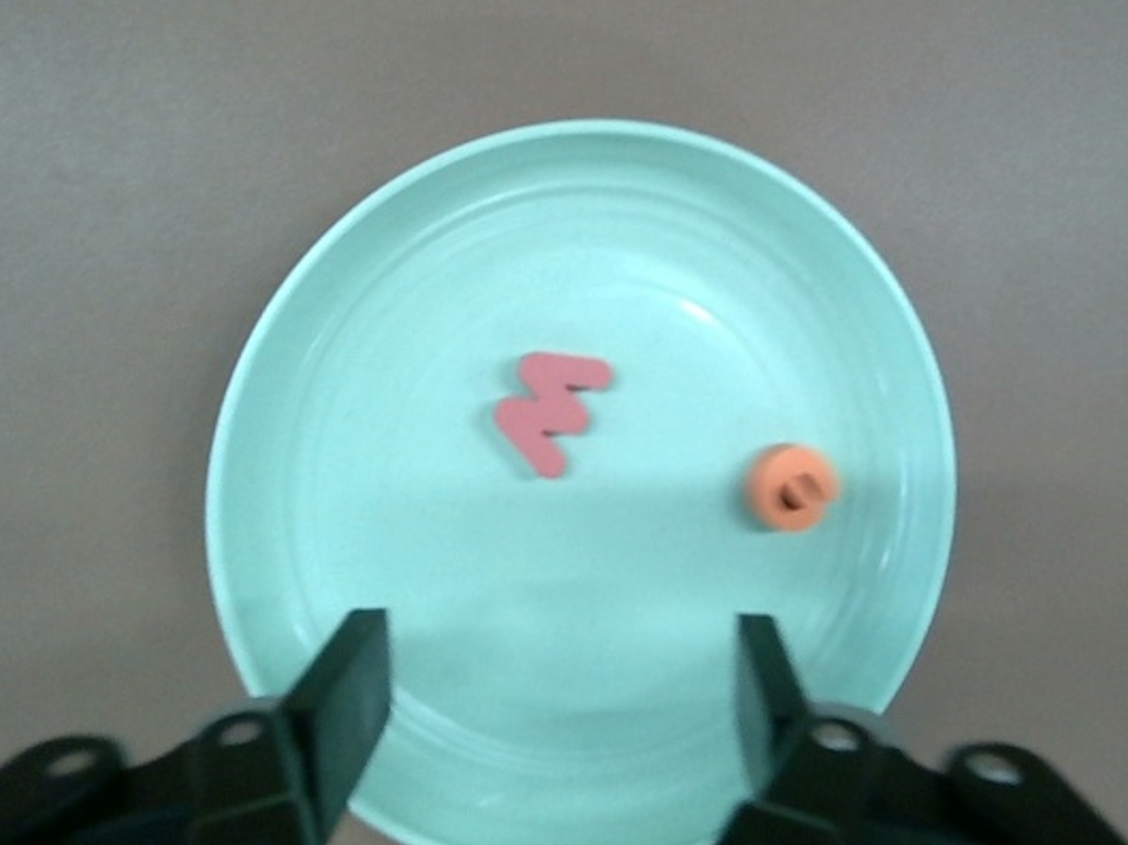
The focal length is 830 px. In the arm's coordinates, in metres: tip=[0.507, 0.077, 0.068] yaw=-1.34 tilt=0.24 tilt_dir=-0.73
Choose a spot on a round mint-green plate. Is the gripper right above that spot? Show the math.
Round mint-green plate: at (561, 730)
Where the gripper would land: (532, 569)
Error right in the image ≈ 0.008 m
Error up in the image ≈ -0.046 m
Image right, in the arm's axes = (cos(yaw), sin(yaw)) = (cos(-1.34), sin(-1.34)) = (0.229, -0.973)
Image up, in the arm's axes = (-sin(yaw), cos(yaw)) = (0.973, 0.229)
Move = error right × image right + error up × image up = 0.008 × (0.229, -0.973) + (-0.046) × (0.973, 0.229) = (-0.043, -0.018) m
Goal = tip + move = (0.507, 0.077) + (-0.043, -0.018) = (0.464, 0.059) m
Length of the move = √((-0.043)² + (-0.018)²) = 0.047 m
Lined up (within 0.02 m)? 0.047 ≥ 0.02, so no
